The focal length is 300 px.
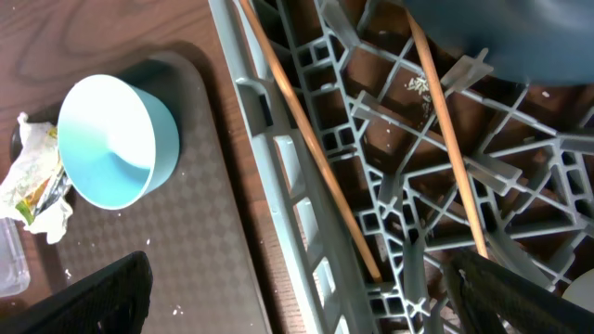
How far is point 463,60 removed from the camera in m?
0.131

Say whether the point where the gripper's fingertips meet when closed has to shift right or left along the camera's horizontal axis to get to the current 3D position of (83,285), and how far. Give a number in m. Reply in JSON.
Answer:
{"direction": "left", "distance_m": 0.049}

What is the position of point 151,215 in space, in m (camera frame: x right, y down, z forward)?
(-0.153, 0.054, 0.321)

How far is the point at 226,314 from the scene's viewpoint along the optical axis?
30.2cm

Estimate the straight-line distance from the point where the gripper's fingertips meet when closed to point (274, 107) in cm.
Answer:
11.1

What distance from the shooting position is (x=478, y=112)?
8.11 inches

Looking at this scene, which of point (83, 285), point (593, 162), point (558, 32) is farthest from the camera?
point (593, 162)

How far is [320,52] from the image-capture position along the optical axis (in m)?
0.231

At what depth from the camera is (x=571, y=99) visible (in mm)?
186

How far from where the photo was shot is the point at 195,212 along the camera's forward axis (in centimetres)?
30.0

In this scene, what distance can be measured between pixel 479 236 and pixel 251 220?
0.597 ft

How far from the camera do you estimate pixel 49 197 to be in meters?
0.327

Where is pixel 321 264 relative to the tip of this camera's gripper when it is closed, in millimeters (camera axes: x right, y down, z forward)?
(17, 27, 92)

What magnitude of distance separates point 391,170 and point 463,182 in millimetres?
52

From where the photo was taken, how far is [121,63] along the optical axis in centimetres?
31.3

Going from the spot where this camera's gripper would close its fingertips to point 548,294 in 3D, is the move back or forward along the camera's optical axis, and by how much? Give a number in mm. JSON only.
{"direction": "back", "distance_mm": 31}

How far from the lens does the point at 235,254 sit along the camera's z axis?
290 mm

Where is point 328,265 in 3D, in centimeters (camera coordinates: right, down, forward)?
(2.1, 6.3, 18.9)

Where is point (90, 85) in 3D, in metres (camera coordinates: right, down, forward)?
(-0.183, -0.072, 0.268)

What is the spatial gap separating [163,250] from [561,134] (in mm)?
349

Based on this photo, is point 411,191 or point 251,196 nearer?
point 411,191

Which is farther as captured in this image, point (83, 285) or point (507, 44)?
point (507, 44)

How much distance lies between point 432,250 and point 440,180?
5.0cm

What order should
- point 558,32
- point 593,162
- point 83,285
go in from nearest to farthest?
point 83,285 < point 558,32 < point 593,162

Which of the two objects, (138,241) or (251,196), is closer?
(251,196)

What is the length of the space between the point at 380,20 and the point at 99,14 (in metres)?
0.290

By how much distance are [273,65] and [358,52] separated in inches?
3.26
